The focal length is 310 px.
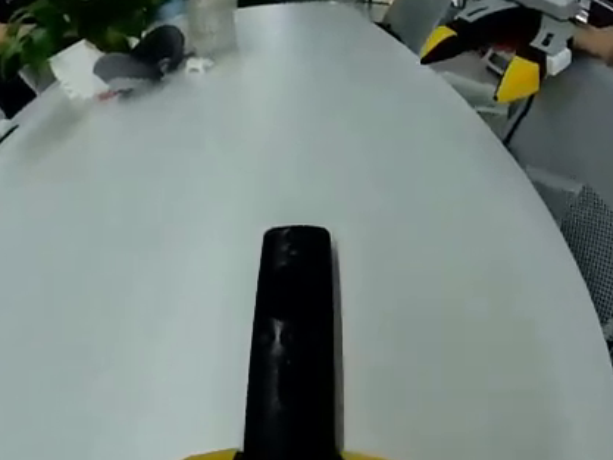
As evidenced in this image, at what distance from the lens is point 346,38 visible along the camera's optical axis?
1.790 feet

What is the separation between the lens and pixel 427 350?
0.454 feet

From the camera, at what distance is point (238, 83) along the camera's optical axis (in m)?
0.373

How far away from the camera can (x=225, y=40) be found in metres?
0.473

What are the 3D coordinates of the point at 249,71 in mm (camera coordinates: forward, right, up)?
(404, -78, 235)

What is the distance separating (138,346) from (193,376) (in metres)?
0.039

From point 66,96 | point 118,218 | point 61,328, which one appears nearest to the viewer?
point 61,328

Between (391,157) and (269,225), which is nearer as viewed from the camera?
(269,225)

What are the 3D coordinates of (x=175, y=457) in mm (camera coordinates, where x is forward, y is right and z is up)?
(103, -61, -100)

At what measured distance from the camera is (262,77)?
1.248 ft

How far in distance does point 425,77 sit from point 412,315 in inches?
15.25

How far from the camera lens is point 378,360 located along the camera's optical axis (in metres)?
0.136

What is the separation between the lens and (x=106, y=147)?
0.965 feet

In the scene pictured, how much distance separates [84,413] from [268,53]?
537 millimetres

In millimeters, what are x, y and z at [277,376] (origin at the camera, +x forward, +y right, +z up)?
(109, -11, -56)

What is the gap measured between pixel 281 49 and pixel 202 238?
0.446 meters

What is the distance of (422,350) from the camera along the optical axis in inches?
5.45

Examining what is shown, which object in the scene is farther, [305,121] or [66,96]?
[66,96]

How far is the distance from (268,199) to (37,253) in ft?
0.681

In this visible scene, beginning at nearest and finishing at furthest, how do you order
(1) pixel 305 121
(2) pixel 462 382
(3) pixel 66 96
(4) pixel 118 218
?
(2) pixel 462 382, (4) pixel 118 218, (1) pixel 305 121, (3) pixel 66 96

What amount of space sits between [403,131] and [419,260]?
153 mm

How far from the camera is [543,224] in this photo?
201 mm

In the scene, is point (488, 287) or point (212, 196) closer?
point (488, 287)
